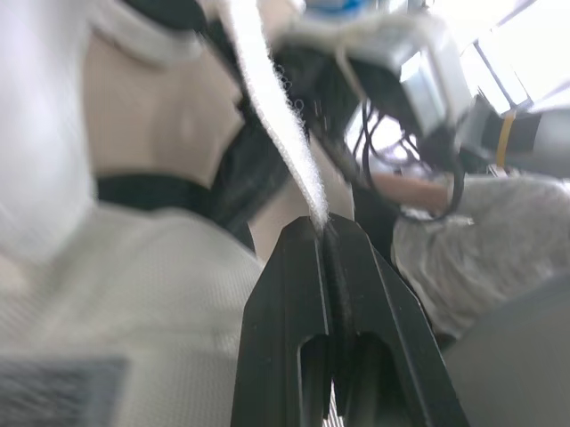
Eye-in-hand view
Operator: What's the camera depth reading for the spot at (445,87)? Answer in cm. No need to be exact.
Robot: 13 centimeters.
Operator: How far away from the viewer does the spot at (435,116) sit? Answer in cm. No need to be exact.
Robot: 13 centimeters.
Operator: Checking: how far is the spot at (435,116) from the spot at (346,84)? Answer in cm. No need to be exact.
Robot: 5 centimeters.
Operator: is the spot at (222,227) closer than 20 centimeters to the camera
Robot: Yes.
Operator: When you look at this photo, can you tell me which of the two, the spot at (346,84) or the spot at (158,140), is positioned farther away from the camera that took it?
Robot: The spot at (158,140).
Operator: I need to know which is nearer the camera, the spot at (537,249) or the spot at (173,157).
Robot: The spot at (173,157).
